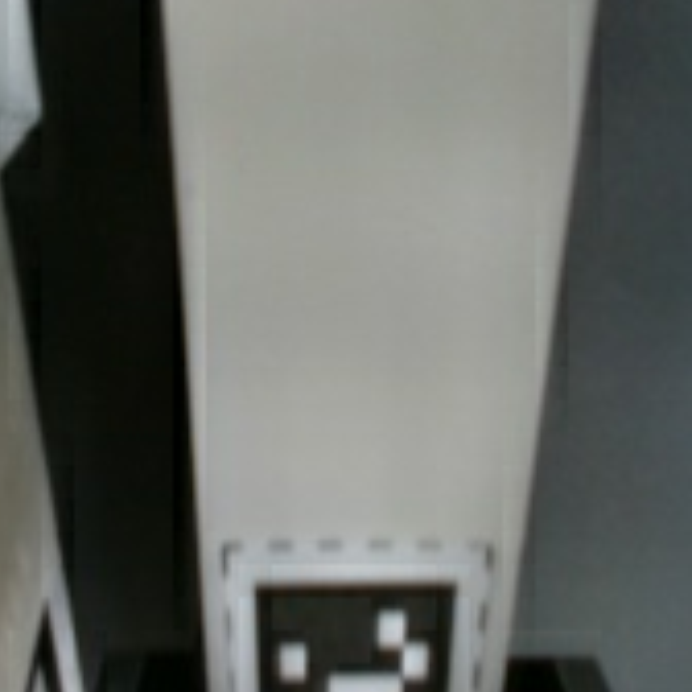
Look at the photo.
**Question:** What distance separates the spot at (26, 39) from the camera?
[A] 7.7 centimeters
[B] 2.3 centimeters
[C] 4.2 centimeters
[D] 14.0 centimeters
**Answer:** A

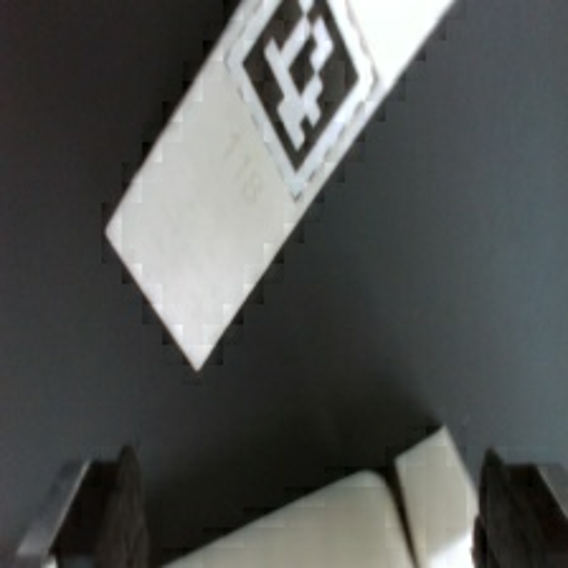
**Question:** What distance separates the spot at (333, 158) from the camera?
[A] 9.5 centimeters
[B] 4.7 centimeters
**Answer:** A

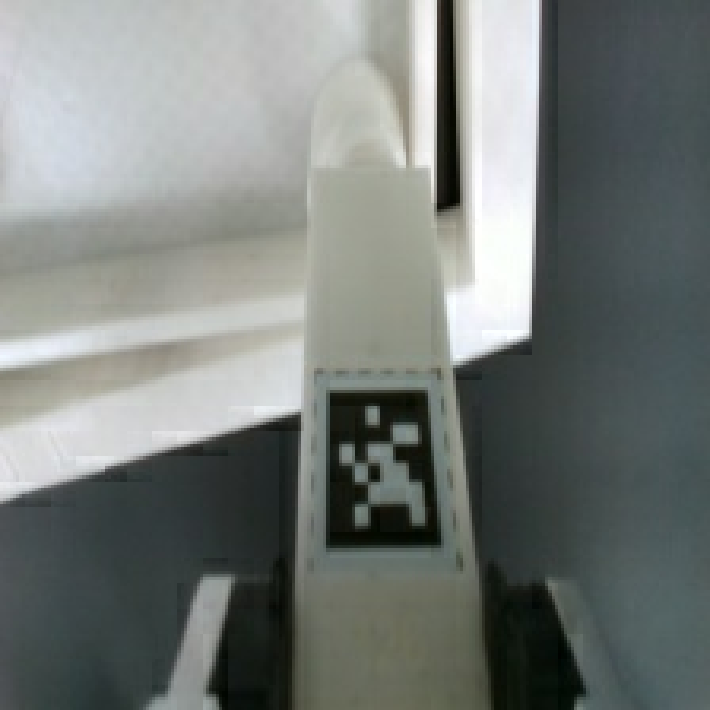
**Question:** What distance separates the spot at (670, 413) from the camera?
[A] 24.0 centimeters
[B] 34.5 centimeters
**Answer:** A

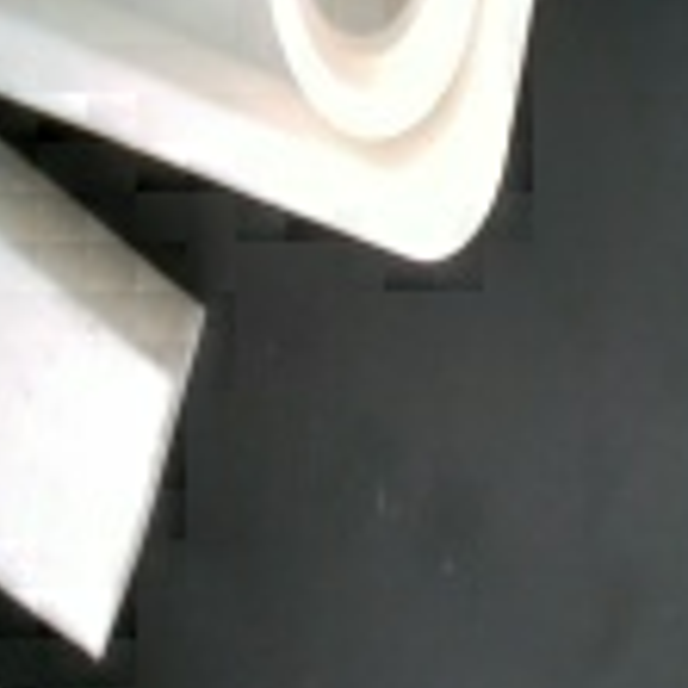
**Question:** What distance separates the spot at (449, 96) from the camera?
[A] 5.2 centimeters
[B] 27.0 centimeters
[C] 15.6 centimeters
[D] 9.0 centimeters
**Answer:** C

